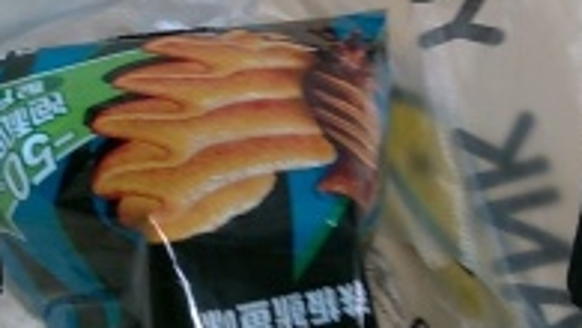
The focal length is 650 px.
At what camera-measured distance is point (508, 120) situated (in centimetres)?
22.0

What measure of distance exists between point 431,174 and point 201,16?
0.10 meters

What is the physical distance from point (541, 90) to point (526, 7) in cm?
2.7

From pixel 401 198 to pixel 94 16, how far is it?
4.87 inches

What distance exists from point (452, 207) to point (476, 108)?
35 mm

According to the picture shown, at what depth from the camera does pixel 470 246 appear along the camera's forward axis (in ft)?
0.74

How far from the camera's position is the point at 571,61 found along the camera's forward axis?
203 mm

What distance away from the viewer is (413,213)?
0.776ft

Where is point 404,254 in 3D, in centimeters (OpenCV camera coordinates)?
(4.0, 3.2, 23.9)

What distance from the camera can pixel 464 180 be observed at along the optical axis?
22.8 cm

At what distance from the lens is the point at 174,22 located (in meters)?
0.21

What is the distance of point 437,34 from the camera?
0.760 ft

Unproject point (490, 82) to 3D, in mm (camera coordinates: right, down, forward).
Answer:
(66, -28, 222)

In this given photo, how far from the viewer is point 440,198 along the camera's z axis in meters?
0.23

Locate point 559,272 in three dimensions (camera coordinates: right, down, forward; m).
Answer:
(0.082, 0.034, 0.211)

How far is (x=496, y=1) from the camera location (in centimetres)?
21.5
